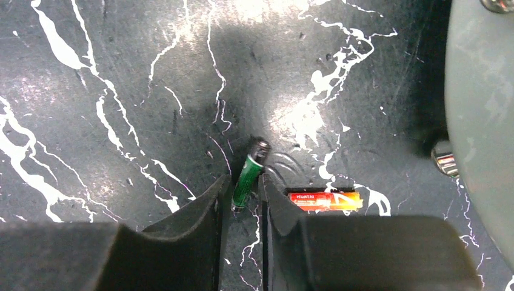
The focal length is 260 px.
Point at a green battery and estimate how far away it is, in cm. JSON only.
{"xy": [261, 148], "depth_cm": 14.6}
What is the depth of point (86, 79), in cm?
12.7
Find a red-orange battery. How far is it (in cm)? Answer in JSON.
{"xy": [322, 201], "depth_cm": 15.4}
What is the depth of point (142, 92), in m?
0.13
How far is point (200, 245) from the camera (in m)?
0.07
